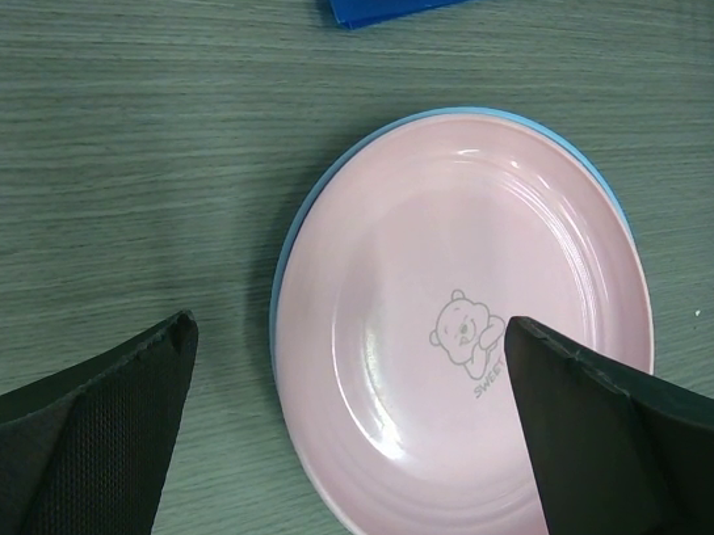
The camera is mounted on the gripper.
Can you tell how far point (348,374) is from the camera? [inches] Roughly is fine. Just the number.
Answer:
9
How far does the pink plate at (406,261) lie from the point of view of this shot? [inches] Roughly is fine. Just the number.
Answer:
9
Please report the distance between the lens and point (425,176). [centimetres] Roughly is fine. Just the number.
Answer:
23
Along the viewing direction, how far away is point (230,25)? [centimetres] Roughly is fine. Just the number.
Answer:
22
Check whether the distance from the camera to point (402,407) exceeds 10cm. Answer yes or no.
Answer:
Yes
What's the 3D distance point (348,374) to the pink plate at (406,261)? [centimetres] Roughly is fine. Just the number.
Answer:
6
